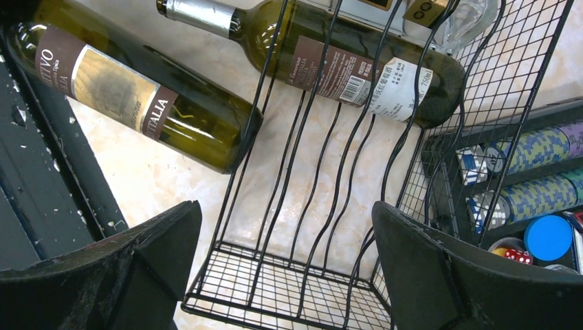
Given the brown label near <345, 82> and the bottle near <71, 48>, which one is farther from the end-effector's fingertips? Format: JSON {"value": "bottle"}
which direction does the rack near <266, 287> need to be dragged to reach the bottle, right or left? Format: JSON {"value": "left"}
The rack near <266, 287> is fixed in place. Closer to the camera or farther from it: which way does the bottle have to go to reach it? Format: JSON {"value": "farther"}
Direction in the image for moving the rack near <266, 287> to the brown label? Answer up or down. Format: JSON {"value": "up"}
